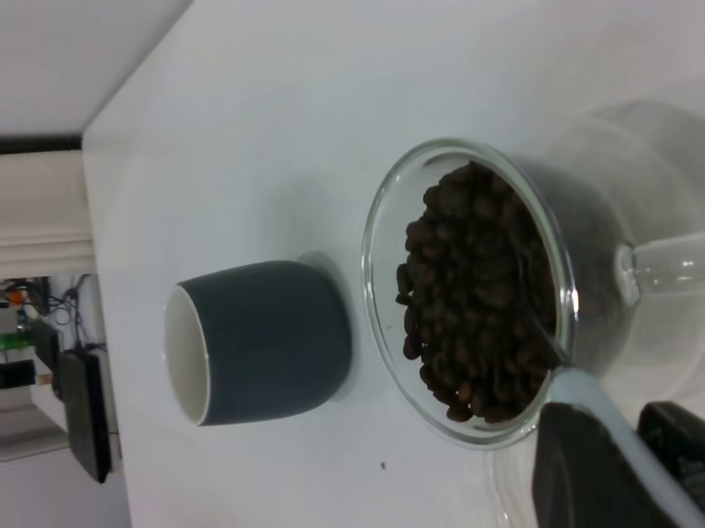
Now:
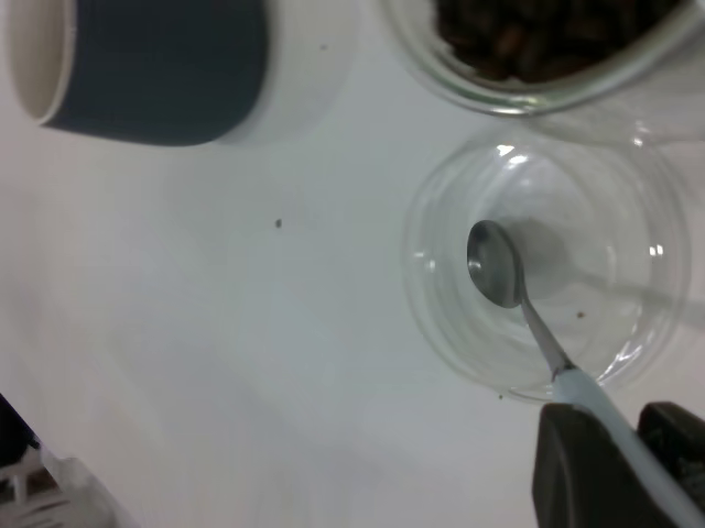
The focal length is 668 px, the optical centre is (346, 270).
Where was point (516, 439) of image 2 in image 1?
out of view
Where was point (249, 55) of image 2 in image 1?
[338, 341]
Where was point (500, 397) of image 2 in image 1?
out of view
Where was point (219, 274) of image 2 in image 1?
[347, 510]
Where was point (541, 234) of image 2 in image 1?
hidden
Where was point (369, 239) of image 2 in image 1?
[453, 479]
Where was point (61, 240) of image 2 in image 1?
[223, 481]
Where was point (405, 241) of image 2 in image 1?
[481, 480]
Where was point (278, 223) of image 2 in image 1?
[383, 465]
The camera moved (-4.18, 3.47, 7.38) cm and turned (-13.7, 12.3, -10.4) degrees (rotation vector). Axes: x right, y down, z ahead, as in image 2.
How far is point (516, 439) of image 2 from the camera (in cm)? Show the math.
In image 1: out of view, so can't triangulate
Estimated depth ≈ 22.9 cm
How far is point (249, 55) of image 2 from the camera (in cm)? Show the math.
In image 1: (338, 341)
Lens distortion: small
With the camera's turn undone = (338, 341) rotated by (13.7, -12.3, 10.4) degrees = (193, 164)
Disparity in y = 164 - 55 = 109 px
Pixels from centre = 164 - 270 = -106 px
Depth = (focal length * move down - pixels from centre * move ahead) / disparity = (668 * 3.47 - (-106) * 7.38) / 109 = (2317.96 - (-782.28)) / 109 = 3100.24 / 109 = 28.4 cm
